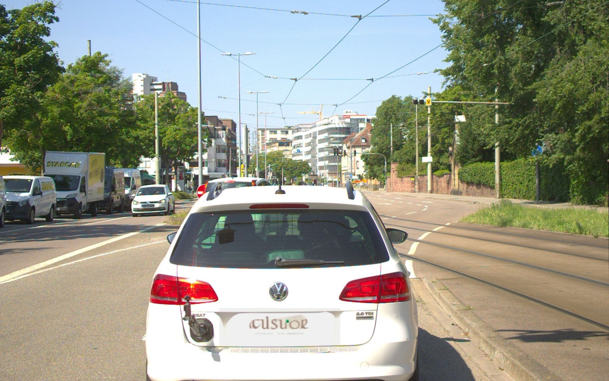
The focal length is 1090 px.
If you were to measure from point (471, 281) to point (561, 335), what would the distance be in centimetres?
555

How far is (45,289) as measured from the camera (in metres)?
15.3

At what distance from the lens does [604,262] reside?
61.1 feet

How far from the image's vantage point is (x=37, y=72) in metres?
48.7

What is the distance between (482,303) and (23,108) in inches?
1467

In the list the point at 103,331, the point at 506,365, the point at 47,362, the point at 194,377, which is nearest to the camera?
the point at 194,377

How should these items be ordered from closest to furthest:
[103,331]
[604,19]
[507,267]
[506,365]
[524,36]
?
[506,365] < [103,331] < [507,267] < [604,19] < [524,36]

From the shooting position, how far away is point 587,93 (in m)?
44.7

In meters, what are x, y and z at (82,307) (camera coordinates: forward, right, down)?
(13.23, -2.67, 1.46)

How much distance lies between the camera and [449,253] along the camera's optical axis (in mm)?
21860

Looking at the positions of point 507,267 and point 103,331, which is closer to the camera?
point 103,331

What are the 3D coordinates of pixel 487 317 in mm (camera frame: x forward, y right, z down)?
(11068, 1883, 1328)

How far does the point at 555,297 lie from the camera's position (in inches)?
519

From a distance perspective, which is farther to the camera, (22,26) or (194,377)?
(22,26)

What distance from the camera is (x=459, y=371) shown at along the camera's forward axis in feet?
28.2

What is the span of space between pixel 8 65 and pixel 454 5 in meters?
21.1

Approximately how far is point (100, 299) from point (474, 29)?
131 ft

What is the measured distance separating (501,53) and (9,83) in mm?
22427

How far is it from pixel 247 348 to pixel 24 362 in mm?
3869

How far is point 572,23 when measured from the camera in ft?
155

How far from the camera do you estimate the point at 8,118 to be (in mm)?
49457

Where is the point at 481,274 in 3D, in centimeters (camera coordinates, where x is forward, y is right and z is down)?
(1659, 273, 133)
